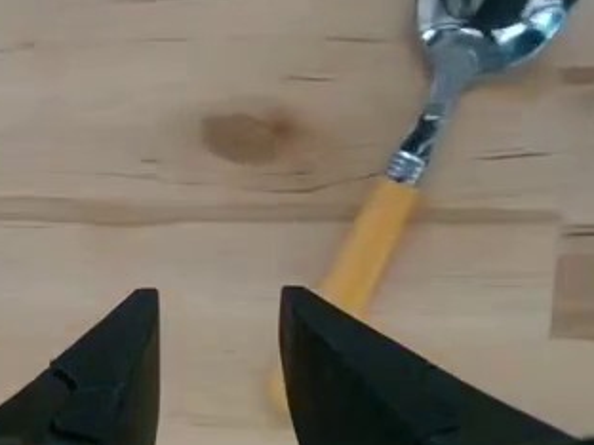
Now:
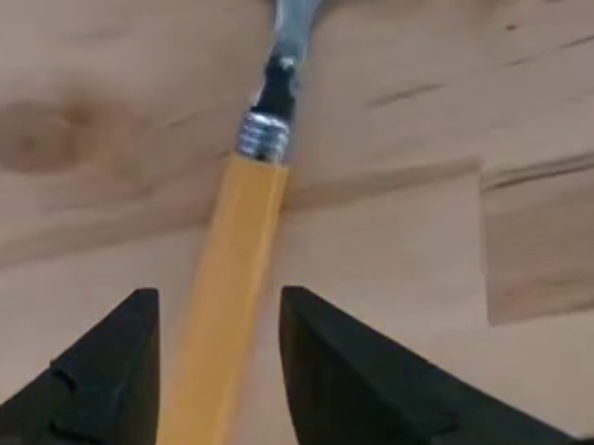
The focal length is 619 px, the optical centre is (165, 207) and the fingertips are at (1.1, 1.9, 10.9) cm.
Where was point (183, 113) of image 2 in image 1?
[352, 142]
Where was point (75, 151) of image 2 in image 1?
[271, 153]
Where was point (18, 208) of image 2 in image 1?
[222, 184]
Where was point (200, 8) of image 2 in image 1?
[379, 74]
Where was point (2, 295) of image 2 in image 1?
[196, 242]
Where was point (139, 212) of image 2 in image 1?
[307, 203]
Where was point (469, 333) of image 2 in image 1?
[532, 341]
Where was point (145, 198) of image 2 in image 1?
[313, 194]
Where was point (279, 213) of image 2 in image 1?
[405, 223]
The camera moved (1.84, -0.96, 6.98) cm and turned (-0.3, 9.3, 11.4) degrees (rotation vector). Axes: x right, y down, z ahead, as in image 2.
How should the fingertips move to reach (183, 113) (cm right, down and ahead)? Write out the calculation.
Same point in image 1: (352, 142)
Lens distortion: small
Without the rotation = (352, 142) rotated by (0.3, -9.3, -11.4) degrees = (231, 116)
Shift in x = 231 - 183 = 48 px
Pixels from centre = 231 - 165 = 66 px
Depth = (focal length * move right - pixels from centre * move ahead) / shift = (619 * 1.84 - 66 * 6.98) / 48 = (1138.96 - 460.68) / 48 = 678.28 / 48 = 14.1 cm
Right of the camera = (x - centre x) * depth / focal length = (183 - 165) * 14.1 / 619 = 0.4 cm
Down from the camera = (y - centre y) * depth / focal length = (113 - 207) * 14.1 / 619 = -2.1 cm
From the fingertips = (right, down, depth) - fingertips = (0.4, -2.1, 14.1) - (1.1, 1.9, 10.9) = (-0.7, -4.0, 3.2) cm
Is that point where the fingertips would close? no
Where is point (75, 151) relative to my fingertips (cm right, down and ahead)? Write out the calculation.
Same point in image 1: (271, 153)
Lens distortion: small
Without the rotation = (271, 153) rotated by (0.3, -9.3, -11.4) degrees = (157, 141)
Shift in x = 157 - 75 = 82 px
Pixels from centre = 157 - 165 = -8 px
Depth = (focal length * move right - pixels from centre * move ahead) / shift = (619 * 1.84 - (-8) * 6.98) / 82 = (1138.96 - (-55.84)) / 82 = 1194.8 / 82 = 14.6 cm
Right of the camera = (x - centre x) * depth / focal length = (75 - 165) * 14.6 / 619 = -2.1 cm
Down from the camera = (y - centre y) * depth / focal length = (151 - 207) * 14.6 / 619 = -1.3 cm
From the fingertips = (right, down, depth) - fingertips = (-2.1, -1.3, 14.6) - (1.1, 1.9, 10.9) = (-3.2, -3.2, 3.7) cm
Is that point where the fingertips would close? no
